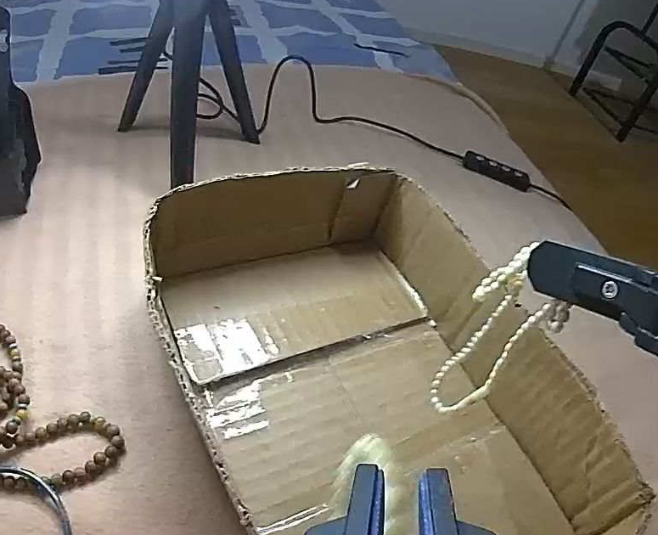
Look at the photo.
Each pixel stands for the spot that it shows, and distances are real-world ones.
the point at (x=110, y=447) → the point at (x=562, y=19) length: 2.173 m
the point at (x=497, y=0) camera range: 1.698 m
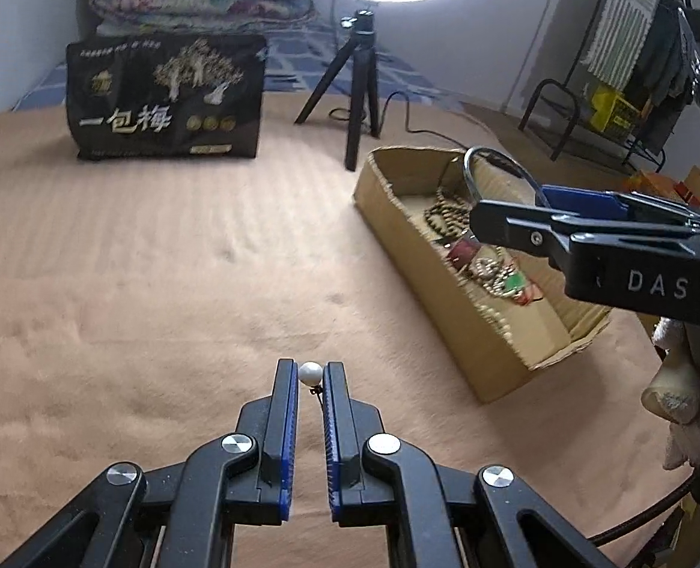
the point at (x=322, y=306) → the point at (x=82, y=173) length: 0.315 m
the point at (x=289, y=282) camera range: 0.302 m
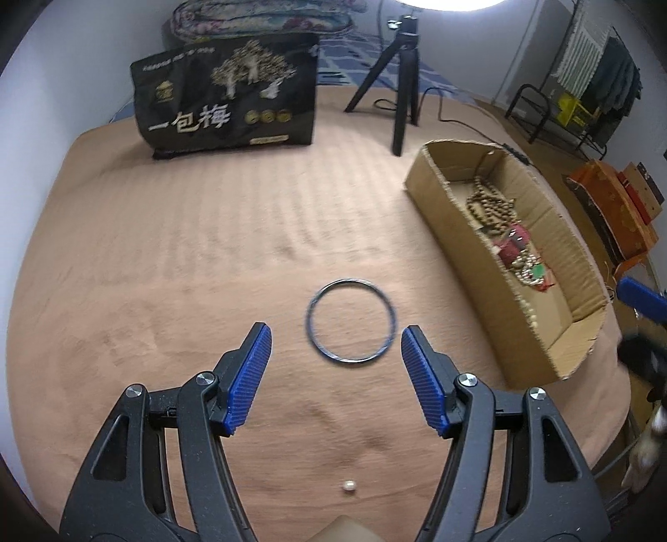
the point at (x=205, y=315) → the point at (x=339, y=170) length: 0.211 m
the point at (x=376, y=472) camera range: 0.139 m
